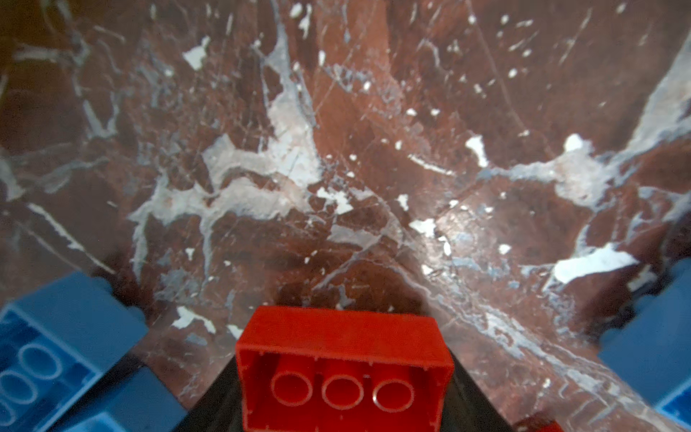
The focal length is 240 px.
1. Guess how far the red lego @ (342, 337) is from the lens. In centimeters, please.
7.3 centimeters
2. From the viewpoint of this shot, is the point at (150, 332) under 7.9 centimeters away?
No
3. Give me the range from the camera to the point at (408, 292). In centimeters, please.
9.1 centimeters
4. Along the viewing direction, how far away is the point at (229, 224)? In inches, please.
3.4 inches
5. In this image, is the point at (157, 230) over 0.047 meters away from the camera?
Yes
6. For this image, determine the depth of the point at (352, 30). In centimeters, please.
6.9 centimeters
